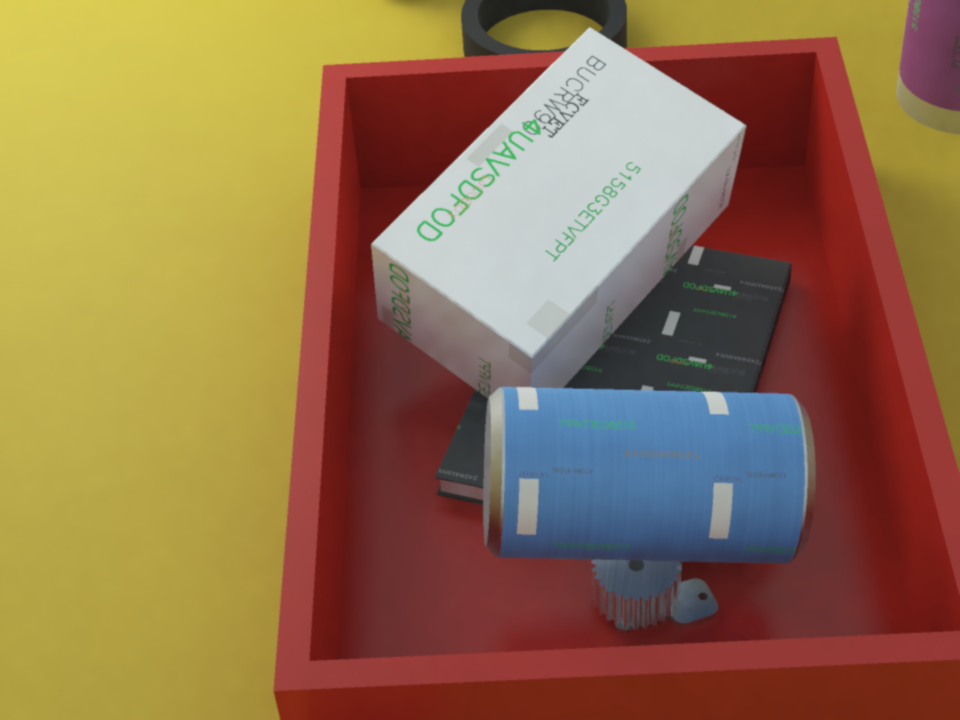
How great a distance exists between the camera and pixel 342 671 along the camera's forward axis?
2.065 ft

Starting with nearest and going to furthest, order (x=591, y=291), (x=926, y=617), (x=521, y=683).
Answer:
(x=521, y=683) → (x=926, y=617) → (x=591, y=291)

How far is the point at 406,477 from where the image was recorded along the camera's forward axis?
0.790m

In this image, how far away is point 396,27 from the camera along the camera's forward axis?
104.8cm

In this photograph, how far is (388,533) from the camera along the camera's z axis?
76.7 centimetres

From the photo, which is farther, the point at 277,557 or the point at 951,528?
the point at 277,557

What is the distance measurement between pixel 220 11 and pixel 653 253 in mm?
400

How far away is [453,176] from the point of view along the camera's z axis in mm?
778

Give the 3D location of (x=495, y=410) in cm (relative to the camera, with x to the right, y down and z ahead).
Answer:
(0.6, 1.9, 66.7)

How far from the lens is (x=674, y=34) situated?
1.027m

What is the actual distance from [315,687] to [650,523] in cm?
13.8

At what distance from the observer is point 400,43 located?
103.6 cm

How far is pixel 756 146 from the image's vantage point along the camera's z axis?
3.023 ft

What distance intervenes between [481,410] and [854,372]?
176mm

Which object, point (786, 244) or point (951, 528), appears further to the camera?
point (786, 244)

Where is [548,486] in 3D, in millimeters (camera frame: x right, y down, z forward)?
(25, 47, 653)

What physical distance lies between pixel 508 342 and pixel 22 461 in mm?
241
